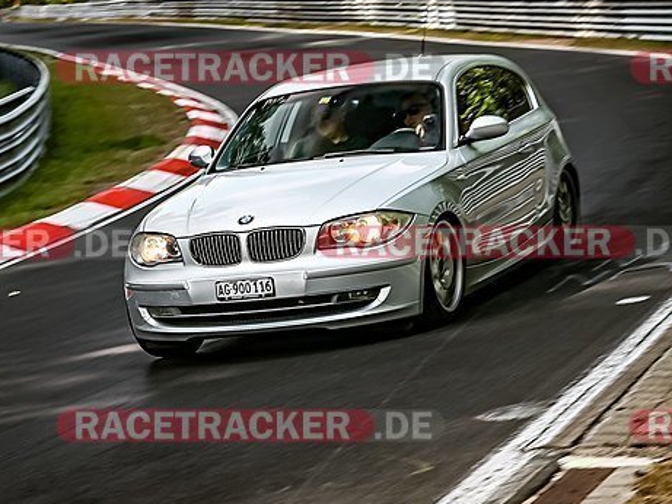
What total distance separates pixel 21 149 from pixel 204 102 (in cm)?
662

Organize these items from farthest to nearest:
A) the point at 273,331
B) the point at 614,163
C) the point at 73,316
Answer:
the point at 614,163 → the point at 73,316 → the point at 273,331

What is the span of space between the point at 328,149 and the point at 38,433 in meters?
2.94

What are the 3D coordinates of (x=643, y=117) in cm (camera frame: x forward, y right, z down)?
(1792, 344, -151)

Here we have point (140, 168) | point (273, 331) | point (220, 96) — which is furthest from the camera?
point (220, 96)

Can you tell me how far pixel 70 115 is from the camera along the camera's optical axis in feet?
82.0

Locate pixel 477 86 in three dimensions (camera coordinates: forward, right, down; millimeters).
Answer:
(10193, 904, -1061)

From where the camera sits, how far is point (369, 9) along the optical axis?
135 feet

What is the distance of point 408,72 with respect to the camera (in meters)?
9.98

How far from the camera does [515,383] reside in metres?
7.40

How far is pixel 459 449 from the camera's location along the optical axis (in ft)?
20.9

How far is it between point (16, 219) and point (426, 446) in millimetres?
10710

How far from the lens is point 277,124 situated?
9.93 meters

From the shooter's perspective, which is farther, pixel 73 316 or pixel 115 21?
pixel 115 21

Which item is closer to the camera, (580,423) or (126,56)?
(580,423)

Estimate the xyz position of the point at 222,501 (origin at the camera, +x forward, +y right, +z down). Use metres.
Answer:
(6.04, -0.44, 0.96)

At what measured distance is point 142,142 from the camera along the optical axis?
21533mm

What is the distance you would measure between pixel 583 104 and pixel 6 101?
23.3ft

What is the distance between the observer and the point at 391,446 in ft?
21.6

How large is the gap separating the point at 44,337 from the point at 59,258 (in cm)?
353

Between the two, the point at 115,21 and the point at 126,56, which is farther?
the point at 115,21

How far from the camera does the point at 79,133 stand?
2297cm

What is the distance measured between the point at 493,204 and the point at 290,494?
393 cm
